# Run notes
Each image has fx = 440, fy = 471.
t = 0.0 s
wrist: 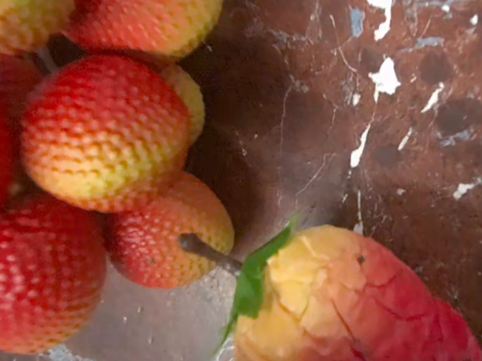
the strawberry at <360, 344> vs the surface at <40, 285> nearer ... the strawberry at <360, 344>
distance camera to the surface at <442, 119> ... 4.9 inches
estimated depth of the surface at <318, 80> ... 5.8 inches
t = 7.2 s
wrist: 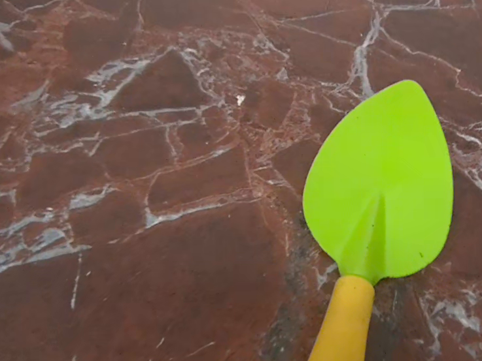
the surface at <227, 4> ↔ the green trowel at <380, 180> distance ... 5.6 inches
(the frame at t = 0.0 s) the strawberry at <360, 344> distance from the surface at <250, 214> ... 2.9 inches
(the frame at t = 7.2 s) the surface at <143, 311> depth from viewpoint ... 7.5 inches
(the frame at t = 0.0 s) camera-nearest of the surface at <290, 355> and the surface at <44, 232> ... the surface at <290, 355>
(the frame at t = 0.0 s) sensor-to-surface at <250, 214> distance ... 6.4 inches
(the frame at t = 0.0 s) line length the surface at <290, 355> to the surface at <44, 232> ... 2.6 inches
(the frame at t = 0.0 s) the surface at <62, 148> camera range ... 4.3 inches
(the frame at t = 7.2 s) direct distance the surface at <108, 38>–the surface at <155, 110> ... 2.0 inches
